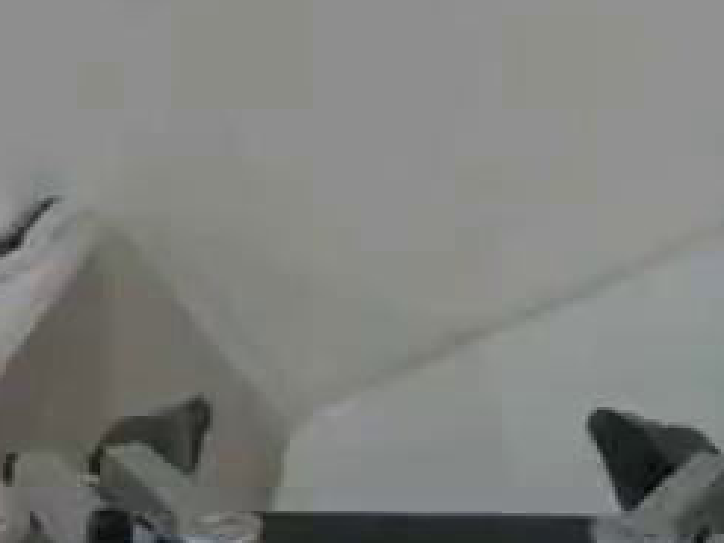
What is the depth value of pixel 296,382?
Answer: Estimated at 75.2 cm.
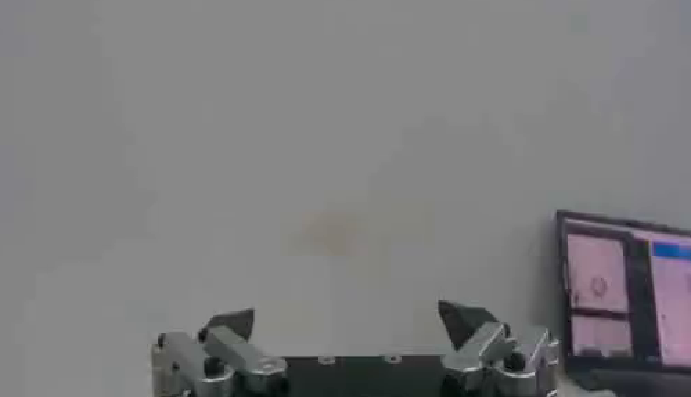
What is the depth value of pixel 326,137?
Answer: Estimated at 65.8 cm.
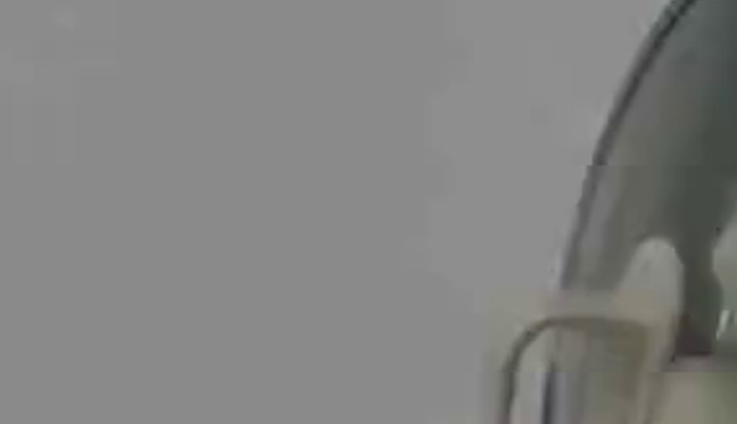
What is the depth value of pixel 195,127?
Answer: Estimated at 55.9 cm.
